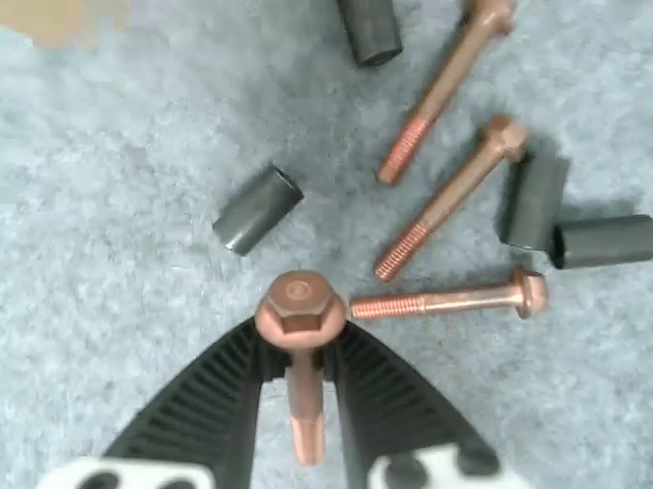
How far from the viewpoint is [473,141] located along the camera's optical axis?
7.02 inches

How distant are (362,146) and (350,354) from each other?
0.322 ft

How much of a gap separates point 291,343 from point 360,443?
3.5cm

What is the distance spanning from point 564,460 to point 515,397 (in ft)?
0.118

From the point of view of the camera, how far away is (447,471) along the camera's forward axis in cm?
7.2

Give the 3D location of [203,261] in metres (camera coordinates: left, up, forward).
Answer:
(0.050, -0.007, 0.192)

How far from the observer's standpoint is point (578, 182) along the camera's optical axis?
0.180 meters

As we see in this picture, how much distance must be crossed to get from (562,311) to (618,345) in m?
0.028

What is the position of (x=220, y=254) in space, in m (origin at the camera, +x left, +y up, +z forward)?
(0.043, -0.004, 0.191)

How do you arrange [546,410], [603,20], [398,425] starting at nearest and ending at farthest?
[398,425], [603,20], [546,410]

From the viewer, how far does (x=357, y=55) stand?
0.163m

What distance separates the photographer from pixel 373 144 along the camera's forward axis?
7.09 inches

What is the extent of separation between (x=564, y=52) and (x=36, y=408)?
264mm

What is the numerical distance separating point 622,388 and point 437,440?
15.7 centimetres

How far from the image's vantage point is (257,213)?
0.171m

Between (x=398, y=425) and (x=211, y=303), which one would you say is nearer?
(x=398, y=425)

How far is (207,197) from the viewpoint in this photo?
187 mm

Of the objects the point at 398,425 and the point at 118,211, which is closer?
the point at 398,425

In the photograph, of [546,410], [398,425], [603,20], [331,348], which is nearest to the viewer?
[398,425]

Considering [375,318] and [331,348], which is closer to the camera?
[331,348]

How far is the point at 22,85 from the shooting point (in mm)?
183

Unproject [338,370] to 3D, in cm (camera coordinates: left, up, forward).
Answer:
(-0.3, -2.9, 10.5)

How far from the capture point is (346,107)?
178 mm
